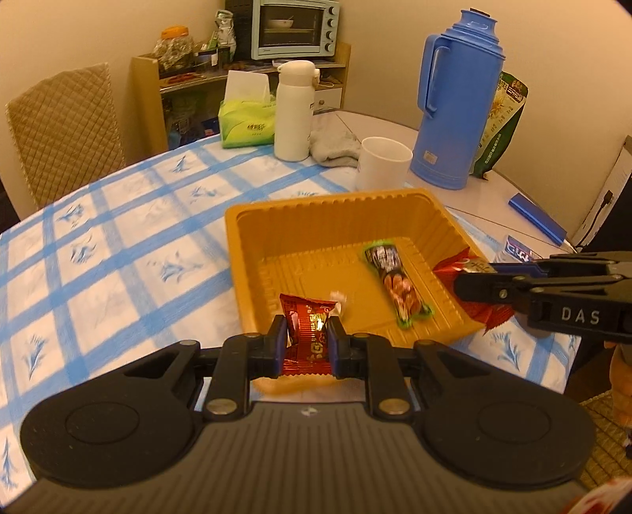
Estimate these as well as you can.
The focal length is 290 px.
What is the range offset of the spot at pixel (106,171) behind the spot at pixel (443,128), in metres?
roughly 0.454 m
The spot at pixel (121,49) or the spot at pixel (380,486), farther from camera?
the spot at pixel (121,49)
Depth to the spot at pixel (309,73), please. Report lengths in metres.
roughly 0.429 m
